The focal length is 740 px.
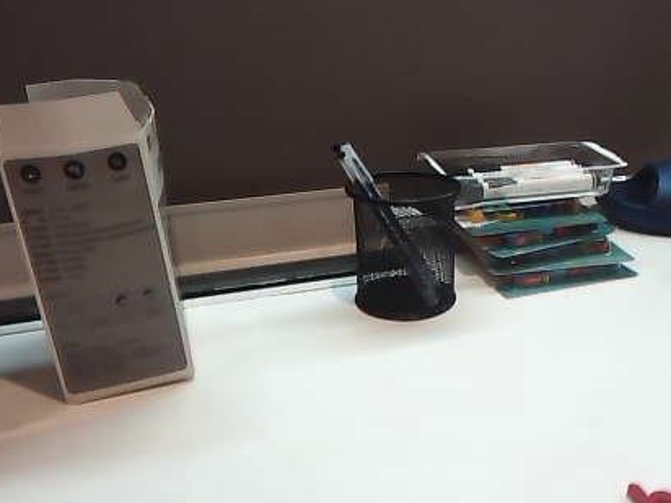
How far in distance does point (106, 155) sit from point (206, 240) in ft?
0.92

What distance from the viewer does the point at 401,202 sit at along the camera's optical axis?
54.0 centimetres

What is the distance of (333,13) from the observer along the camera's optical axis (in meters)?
0.69

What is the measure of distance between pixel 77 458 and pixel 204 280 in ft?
0.84

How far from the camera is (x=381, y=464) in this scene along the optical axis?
406 millimetres

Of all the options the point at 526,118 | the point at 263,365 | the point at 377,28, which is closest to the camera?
the point at 263,365

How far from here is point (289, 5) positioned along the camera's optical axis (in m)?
0.68

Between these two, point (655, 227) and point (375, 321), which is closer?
point (375, 321)

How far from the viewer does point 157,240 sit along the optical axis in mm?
471

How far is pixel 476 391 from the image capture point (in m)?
0.47

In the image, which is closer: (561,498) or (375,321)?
(561,498)

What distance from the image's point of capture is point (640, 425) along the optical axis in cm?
42.1

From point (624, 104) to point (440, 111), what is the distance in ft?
0.71

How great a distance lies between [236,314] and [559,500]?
1.027 feet

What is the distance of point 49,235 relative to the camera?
45.2 centimetres

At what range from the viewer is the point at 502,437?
1.382 ft

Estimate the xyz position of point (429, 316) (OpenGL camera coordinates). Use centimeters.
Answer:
(7.3, -5.1, -57.4)

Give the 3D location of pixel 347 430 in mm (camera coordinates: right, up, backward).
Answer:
(7, -107, -439)

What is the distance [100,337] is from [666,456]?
347 mm

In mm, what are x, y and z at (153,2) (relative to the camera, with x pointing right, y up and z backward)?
(-153, 212, -658)

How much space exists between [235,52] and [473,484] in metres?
0.46

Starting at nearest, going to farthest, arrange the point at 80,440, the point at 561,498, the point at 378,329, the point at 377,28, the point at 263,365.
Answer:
the point at 561,498
the point at 80,440
the point at 263,365
the point at 378,329
the point at 377,28

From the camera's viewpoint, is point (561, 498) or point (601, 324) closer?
point (561, 498)
